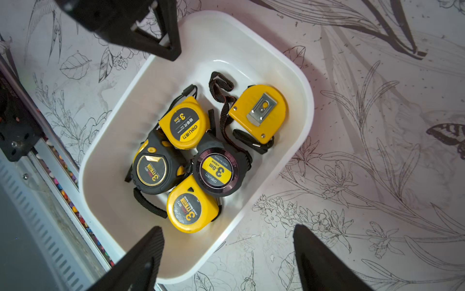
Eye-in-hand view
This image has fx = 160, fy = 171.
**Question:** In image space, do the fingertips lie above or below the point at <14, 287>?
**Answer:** The fingertips appear above the point at <14, 287> in the 2D image.

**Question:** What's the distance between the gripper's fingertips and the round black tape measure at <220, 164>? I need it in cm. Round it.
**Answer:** The fingertips are 10 centimetres from the round black tape measure at <220, 164>.

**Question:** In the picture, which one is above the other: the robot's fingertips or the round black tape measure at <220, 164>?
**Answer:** The round black tape measure at <220, 164> appears above the robot's fingertips in the picture.

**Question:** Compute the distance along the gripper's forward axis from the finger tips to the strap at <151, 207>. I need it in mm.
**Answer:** Approximately 101 millimetres.

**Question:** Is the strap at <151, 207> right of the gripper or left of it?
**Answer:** For the strap at <151, 207>, it's left.

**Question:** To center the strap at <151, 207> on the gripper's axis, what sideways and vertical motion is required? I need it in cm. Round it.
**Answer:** Aligning the claw with the strap at <151, 207> in the gripper's frame takes 11 centimetres to the left and 9 centimetres down.

